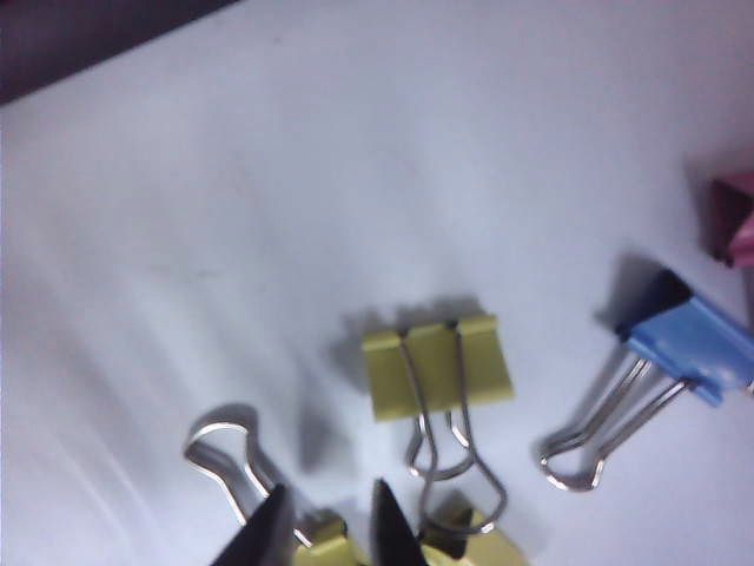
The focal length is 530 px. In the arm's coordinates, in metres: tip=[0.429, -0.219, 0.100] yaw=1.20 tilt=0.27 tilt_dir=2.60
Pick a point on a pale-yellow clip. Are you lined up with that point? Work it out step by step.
Pale-yellow clip: pixel (325, 545)
Where the gripper would land: (337, 461)
Error right in the picture ≈ -0.003 m
Error up in the picture ≈ -0.018 m
Picture right, in the arm's axes = (cos(yaw), sin(yaw)) = (cos(1.20), sin(1.20)) = (0.362, 0.932)
Picture up, in the arm's axes = (-sin(yaw), cos(yaw)) = (-0.932, 0.362)
Move = error right × picture right + error up × picture up = -0.003 × (0.362, 0.932) + (-0.018) × (-0.932, 0.362) = (0.016, -0.009) m
New position = tip + move = (0.429, -0.219) + (0.016, -0.009) = (0.445, -0.228) m
Distance to move = √(0.016² + (-0.009)²) = 0.018 m
Lined up (within 0.02 m)? 0.018 < 0.02, so yes
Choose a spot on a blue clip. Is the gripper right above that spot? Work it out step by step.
Blue clip: pixel (695, 349)
Where the gripper would land: (337, 461)
Error right in the picture ≈ 0.065 m
Error up in the picture ≈ 0.026 m
Picture right, in the arm's axes = (cos(yaw), sin(yaw)) = (cos(1.20), sin(1.20)) = (0.362, 0.932)
Picture up, in the arm's axes = (-sin(yaw), cos(yaw)) = (-0.932, 0.362)
Move = error right × picture right + error up × picture up = 0.065 × (0.362, 0.932) + 0.026 × (-0.932, 0.362) = (-0.001, 0.070) m
New position = tip + move = (0.429, -0.219) + (-0.001, 0.070) = (0.428, -0.149) m
Distance to move = √((-0.001)² + 0.070²) = 0.070 m
Lined up (within 0.02 m)? 0.070 ≥ 0.02, so no
